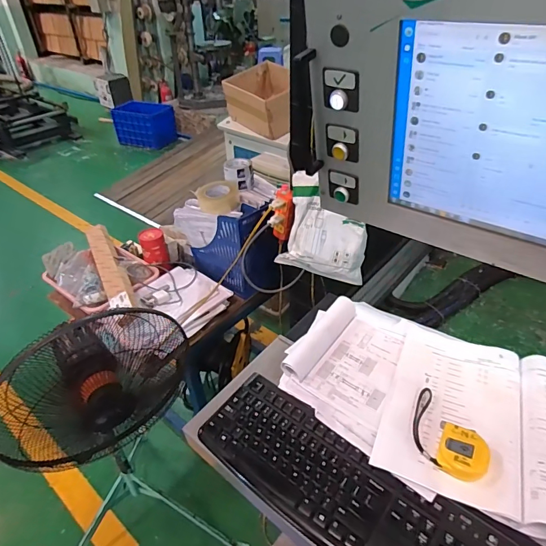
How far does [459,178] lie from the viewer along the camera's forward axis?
58.5cm

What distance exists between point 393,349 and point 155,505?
4.483ft

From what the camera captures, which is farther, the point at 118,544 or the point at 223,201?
the point at 118,544

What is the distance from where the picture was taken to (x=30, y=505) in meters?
1.722

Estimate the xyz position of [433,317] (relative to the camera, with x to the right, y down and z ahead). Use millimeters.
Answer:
(935, 261, 2336)

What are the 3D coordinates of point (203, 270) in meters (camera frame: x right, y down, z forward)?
(-0.256, -0.009, 1.482)

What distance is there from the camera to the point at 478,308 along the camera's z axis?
99.23 inches

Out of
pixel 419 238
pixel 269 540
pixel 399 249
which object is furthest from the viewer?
pixel 399 249

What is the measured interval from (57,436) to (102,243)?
2.691ft

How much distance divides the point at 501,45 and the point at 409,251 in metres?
1.906

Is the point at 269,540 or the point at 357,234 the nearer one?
the point at 357,234

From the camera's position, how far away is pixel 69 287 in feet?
4.432

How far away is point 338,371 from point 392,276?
1.686 m

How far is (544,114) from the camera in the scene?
47.0cm

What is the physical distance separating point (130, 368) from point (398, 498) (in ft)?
2.680

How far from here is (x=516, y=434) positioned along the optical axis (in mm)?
604

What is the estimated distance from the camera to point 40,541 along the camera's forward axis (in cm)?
164.2

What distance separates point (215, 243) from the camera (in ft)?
4.372

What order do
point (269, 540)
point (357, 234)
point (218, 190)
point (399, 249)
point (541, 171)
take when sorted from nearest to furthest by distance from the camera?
point (541, 171), point (357, 234), point (218, 190), point (269, 540), point (399, 249)

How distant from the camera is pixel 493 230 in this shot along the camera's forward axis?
60.9 cm

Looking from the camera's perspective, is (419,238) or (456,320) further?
(456,320)

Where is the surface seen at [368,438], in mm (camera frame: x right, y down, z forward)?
(149, 260, 629)

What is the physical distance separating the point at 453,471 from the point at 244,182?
1.052m
